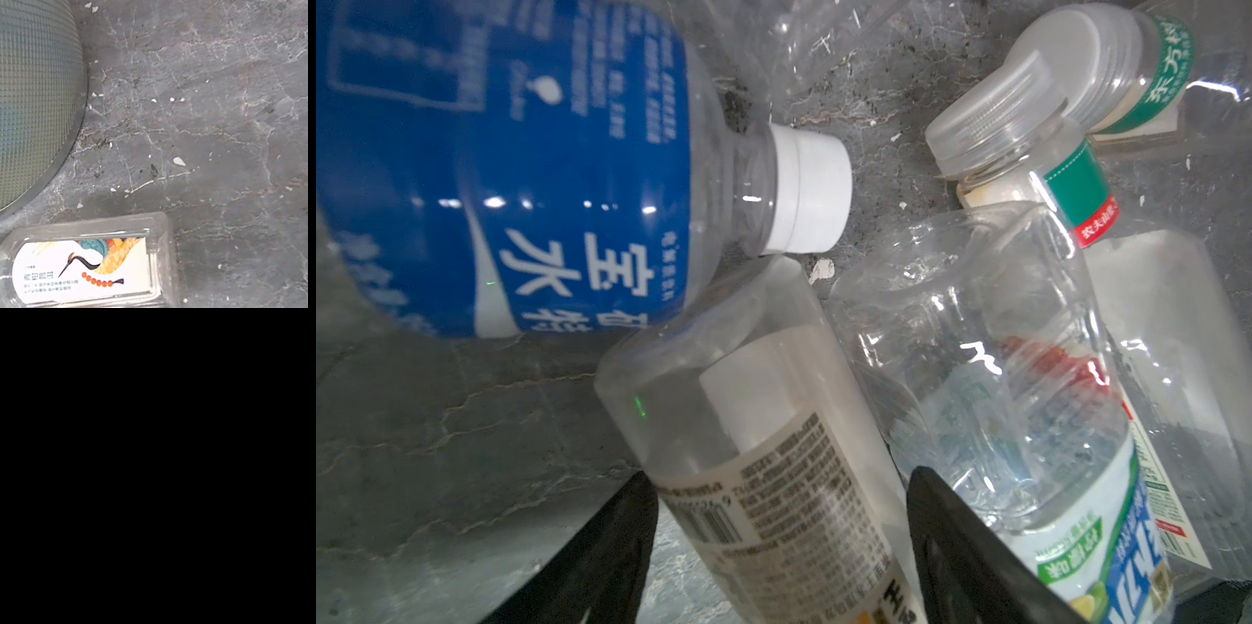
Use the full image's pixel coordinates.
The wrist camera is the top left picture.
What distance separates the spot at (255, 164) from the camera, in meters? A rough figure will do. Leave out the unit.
0.29

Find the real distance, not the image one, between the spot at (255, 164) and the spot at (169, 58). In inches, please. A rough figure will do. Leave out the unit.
4

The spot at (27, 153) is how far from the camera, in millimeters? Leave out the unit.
261

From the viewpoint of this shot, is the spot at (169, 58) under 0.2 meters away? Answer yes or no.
No.

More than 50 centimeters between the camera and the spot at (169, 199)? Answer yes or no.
No.

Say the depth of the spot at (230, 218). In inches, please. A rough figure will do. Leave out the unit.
11

